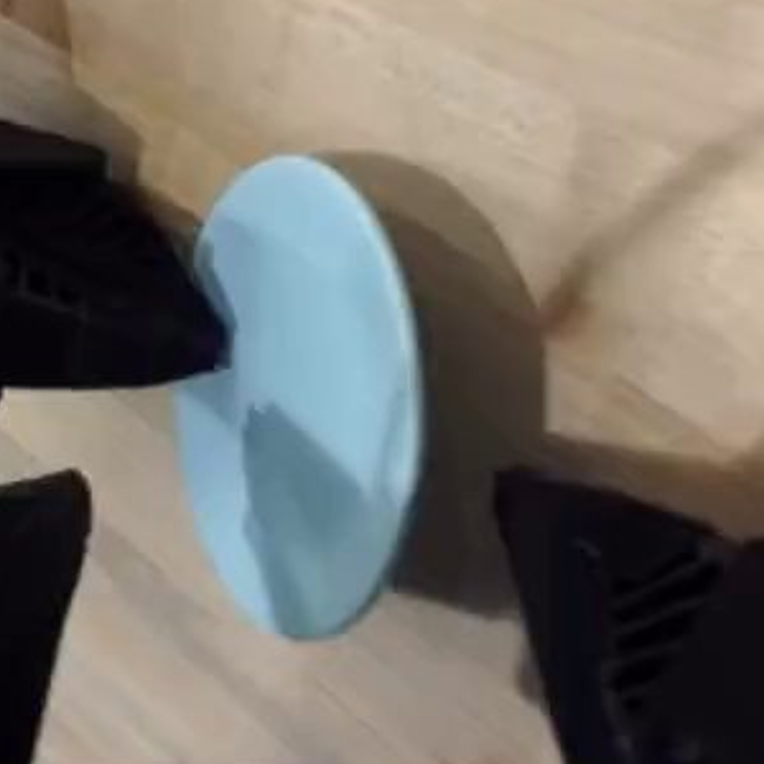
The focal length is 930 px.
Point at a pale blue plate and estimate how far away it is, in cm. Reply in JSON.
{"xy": [301, 424], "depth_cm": 22.2}
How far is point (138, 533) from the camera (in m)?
0.31
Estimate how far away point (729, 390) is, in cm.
18.7
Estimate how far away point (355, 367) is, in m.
0.20
